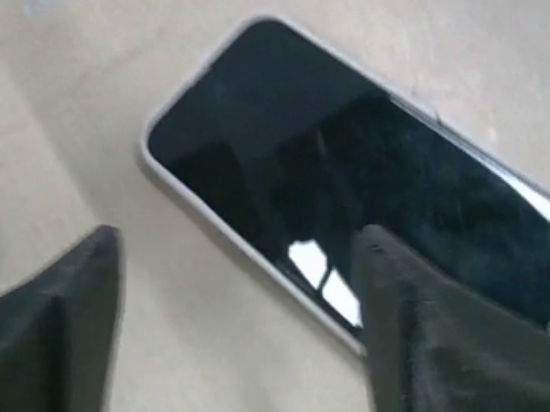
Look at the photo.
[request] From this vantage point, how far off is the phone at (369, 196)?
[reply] 22.6 cm
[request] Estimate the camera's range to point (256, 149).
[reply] 23.8 cm
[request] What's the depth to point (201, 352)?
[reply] 23.2 cm
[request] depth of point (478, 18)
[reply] 25.1 cm
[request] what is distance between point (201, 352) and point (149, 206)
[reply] 5.7 cm
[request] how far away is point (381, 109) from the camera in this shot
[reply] 23.4 cm
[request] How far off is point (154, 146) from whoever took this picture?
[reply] 24.5 cm
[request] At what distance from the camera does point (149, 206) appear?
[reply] 25.0 cm
